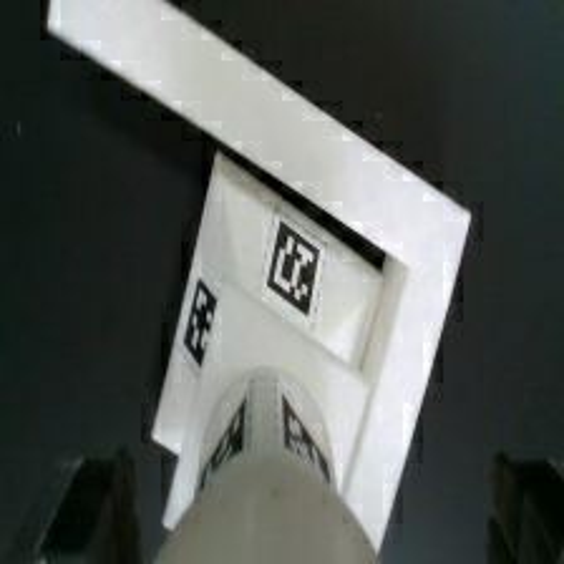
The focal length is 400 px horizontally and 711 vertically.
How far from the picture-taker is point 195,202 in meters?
0.191

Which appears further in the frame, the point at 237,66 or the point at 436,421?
the point at 436,421

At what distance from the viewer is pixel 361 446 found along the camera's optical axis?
18.0cm

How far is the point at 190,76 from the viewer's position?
155 millimetres

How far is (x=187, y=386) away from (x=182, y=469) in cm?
5.0

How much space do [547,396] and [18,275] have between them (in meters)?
0.271

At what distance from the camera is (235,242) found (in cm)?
17.7

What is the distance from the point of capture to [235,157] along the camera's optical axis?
0.185 meters

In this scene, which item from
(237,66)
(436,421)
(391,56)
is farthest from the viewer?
(436,421)

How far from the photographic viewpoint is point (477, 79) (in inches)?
7.45

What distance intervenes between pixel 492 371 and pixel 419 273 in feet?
0.227

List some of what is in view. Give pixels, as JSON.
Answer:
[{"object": "bulb", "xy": [265, 482]}]

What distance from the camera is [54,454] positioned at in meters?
0.205

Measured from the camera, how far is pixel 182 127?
0.187 metres

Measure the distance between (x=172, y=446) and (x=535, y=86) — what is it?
20.0cm

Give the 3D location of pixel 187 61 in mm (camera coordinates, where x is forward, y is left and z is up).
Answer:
(154, 38, 47)

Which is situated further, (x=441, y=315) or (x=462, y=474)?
(x=462, y=474)

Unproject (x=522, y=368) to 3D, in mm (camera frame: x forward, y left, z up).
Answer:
(210, -124, -27)
